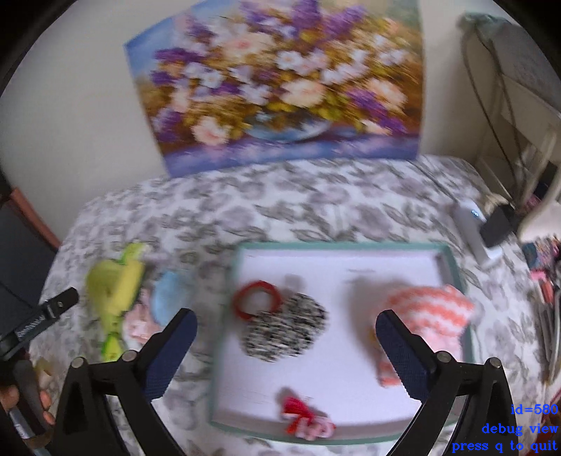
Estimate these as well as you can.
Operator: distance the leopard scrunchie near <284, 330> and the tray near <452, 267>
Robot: 23.4 cm
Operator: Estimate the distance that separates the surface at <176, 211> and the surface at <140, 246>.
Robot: 10.9 cm
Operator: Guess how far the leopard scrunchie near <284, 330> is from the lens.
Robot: 21.4 cm
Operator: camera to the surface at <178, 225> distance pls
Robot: 37.5 cm
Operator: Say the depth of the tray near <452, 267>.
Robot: 22.4 cm
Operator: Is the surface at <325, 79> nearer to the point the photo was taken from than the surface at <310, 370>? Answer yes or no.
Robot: no
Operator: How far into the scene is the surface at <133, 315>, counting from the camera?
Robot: 23.6 cm
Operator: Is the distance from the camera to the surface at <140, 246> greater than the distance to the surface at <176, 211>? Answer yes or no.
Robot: no
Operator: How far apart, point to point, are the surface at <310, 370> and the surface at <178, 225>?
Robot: 33.5 cm
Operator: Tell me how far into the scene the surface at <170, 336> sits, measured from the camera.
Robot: 7.7 cm
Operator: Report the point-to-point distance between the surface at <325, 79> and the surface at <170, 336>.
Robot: 42.2 cm
